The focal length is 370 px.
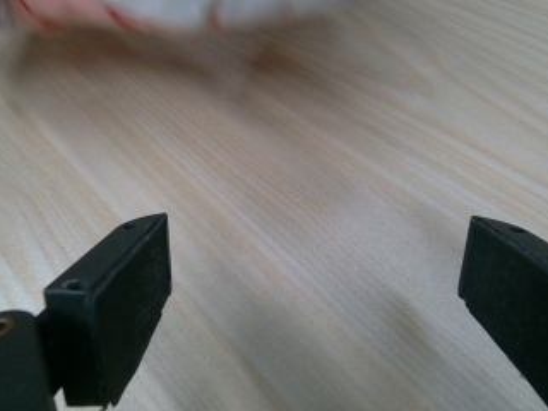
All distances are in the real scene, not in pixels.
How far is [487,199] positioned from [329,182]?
0.194 ft

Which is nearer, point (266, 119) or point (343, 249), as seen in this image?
point (343, 249)

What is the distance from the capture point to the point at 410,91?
0.164 m

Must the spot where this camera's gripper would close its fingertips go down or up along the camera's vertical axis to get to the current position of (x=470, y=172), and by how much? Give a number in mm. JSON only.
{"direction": "up", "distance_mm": 20}

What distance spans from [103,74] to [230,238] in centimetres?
10.9

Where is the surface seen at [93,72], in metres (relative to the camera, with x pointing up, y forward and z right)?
(0.064, 0.181, -0.088)

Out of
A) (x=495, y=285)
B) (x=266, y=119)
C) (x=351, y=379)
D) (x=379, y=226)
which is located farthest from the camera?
(x=266, y=119)

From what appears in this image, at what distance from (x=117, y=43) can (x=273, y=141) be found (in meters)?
0.102

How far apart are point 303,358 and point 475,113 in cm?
12.3

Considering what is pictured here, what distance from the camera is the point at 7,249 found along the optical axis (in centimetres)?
14.0

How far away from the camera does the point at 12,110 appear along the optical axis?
0.172 m

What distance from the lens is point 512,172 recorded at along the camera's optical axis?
0.143 meters

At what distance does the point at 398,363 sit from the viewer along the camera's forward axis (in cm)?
11.4

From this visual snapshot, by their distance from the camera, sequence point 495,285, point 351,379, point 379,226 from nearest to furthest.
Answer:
1. point 495,285
2. point 351,379
3. point 379,226

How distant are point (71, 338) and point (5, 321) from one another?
0.011 metres

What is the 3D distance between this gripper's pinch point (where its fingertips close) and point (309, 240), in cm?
2.3

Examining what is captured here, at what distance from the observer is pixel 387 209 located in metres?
0.138

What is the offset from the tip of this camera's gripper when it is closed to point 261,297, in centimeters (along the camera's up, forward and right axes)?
(-2.5, 1.4, -1.5)

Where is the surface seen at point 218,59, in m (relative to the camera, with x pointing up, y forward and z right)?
(0.071, 0.180, -0.027)

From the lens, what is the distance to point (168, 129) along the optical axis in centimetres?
16.2

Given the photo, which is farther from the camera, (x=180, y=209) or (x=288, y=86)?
(x=288, y=86)

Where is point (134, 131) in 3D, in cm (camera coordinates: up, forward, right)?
(3.2, 16.3, -6.1)

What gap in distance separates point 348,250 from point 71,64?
0.162 meters

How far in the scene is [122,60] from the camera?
0.602 ft

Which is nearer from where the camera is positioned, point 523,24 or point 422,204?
point 422,204

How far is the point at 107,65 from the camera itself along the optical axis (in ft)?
0.598

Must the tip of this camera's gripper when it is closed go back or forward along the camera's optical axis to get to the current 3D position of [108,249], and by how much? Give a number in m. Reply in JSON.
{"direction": "back", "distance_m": 0.038}
